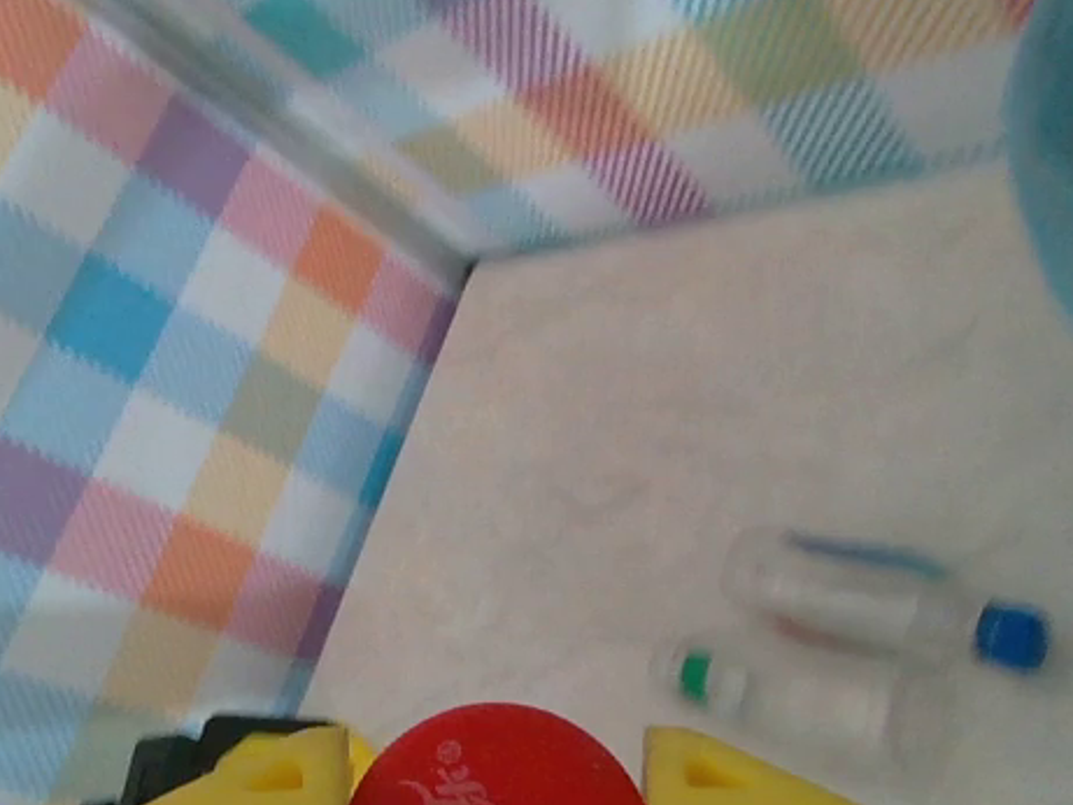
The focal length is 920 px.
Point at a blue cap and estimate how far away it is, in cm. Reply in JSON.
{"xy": [1013, 631], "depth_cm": 42.6}
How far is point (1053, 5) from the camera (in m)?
0.269
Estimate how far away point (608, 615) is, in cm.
65.1
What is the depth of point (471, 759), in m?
0.082
